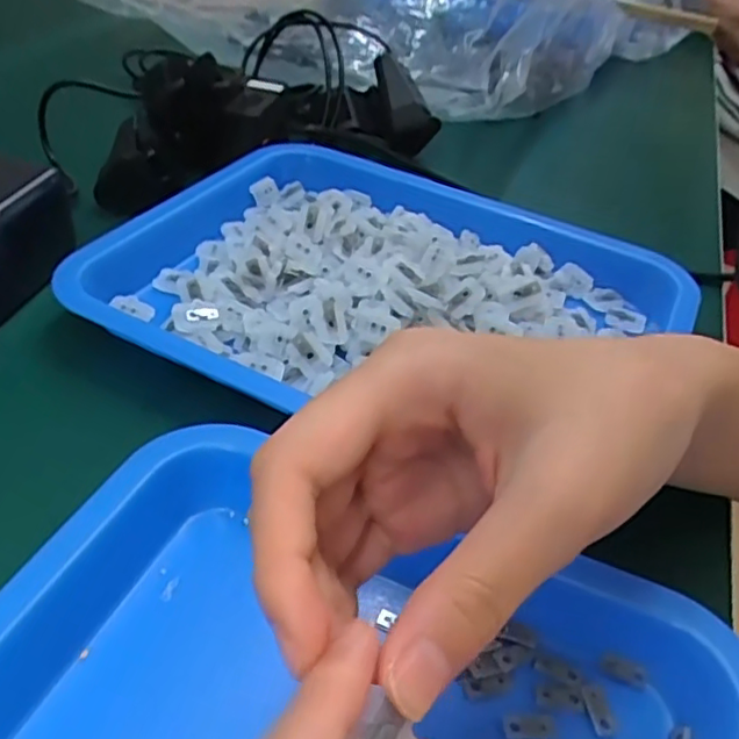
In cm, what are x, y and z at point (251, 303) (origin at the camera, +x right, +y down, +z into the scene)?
(-6.0, -3.3, 35.7)

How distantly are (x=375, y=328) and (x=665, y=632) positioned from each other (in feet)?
0.56

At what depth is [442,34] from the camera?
0.66 metres

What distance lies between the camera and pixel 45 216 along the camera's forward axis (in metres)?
0.36

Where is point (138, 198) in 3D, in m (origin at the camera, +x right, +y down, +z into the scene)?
(-0.146, -0.108, 0.445)

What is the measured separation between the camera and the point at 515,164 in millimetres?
733

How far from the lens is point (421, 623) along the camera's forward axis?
14.0 centimetres

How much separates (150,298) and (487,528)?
0.27 m

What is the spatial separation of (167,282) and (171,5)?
478 mm

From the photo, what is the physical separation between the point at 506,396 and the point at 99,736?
0.16m

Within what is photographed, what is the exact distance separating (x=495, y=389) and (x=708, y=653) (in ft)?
0.41

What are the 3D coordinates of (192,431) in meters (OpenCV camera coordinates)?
(-0.067, 0.023, 0.264)

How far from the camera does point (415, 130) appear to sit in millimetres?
529

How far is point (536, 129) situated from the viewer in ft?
2.22

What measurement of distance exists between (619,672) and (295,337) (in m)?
0.19

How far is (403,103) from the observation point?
1.690ft

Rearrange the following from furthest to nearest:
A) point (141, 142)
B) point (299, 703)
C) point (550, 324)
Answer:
point (141, 142), point (550, 324), point (299, 703)

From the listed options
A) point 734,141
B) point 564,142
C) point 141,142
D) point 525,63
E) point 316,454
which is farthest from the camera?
point 734,141

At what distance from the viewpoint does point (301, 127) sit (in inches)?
20.52

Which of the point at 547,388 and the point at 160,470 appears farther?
the point at 160,470

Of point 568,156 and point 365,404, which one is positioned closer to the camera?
point 365,404

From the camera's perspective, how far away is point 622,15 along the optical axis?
0.67m

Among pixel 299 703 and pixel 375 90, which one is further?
pixel 375 90
